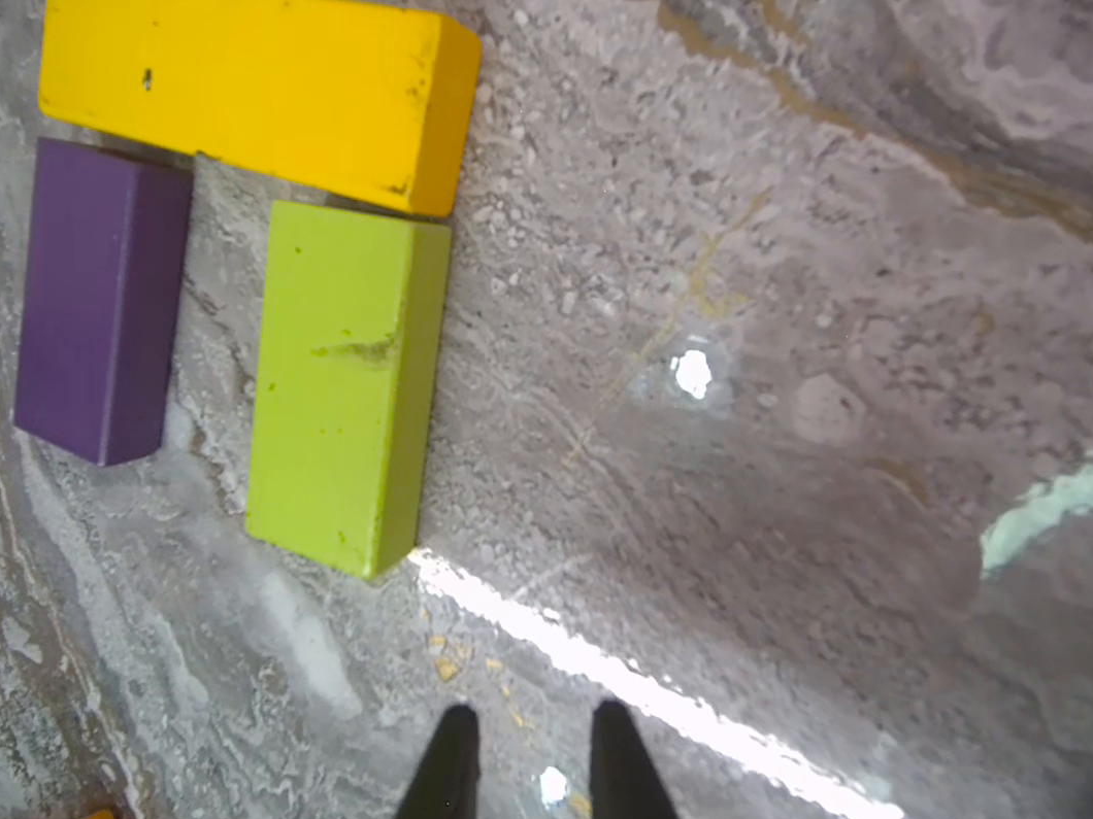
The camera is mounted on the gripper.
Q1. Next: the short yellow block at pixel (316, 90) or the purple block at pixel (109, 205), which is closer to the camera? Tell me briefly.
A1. The short yellow block is nearer.

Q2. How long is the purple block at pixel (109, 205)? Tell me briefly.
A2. Approximately 6.0 cm.

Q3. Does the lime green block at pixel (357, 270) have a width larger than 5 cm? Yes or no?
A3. no

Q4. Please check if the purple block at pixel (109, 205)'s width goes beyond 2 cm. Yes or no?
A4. yes

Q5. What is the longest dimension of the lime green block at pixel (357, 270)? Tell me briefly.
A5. 5.9 cm or so.

